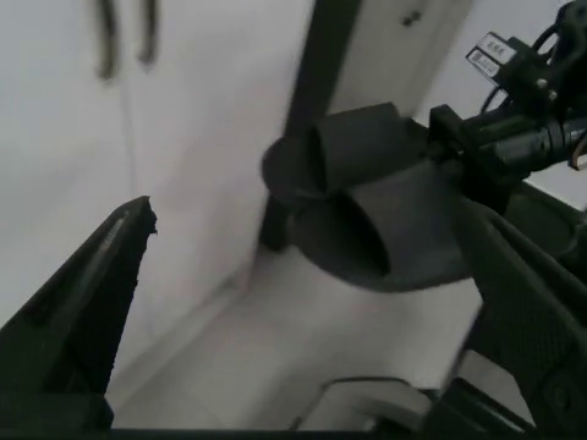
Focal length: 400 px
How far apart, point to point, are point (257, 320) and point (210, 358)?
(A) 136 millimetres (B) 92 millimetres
(A)
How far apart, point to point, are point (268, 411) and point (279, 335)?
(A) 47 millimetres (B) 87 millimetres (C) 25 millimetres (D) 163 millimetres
(D)
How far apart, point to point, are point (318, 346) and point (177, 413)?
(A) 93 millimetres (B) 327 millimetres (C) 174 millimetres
(B)
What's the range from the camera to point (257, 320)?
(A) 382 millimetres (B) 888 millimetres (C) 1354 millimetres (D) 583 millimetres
(B)
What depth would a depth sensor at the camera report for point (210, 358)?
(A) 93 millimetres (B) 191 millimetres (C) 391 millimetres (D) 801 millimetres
(D)
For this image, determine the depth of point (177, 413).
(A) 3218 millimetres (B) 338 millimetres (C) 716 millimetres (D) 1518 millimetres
(C)
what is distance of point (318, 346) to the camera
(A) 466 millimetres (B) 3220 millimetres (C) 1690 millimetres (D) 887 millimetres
(D)
